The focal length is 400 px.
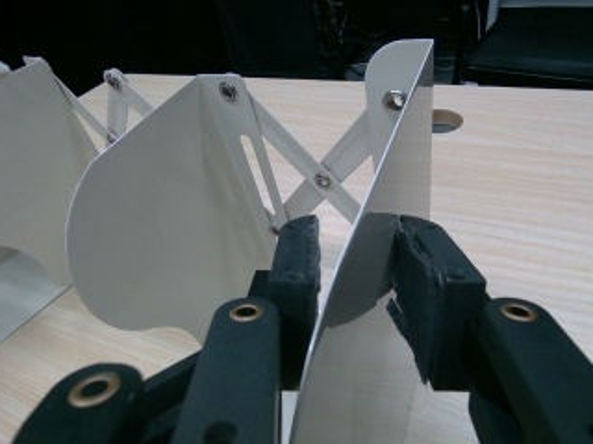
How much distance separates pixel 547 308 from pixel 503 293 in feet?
0.085

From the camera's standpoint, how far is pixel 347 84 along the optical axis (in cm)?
51.1

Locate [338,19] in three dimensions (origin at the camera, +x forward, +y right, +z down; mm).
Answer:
(2019, 213, -1027)

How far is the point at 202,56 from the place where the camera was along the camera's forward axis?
1.687 meters

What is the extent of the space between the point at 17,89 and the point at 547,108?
1.464ft

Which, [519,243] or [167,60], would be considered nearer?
[519,243]

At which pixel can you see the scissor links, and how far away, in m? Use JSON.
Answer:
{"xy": [325, 176], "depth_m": 0.192}

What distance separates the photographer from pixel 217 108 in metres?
0.187

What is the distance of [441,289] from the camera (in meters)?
0.071

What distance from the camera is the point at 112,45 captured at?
1.535 meters

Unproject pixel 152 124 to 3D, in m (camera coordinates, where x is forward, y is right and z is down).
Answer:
(0.165, -0.057, -0.039)

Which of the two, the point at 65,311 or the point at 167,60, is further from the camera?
the point at 167,60

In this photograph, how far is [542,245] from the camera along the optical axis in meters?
0.268

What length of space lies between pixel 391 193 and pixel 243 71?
1.821 metres

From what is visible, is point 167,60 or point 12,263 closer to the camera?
point 12,263

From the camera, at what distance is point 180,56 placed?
1681mm

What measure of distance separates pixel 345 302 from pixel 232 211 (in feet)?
0.466

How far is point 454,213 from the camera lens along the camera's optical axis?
306mm
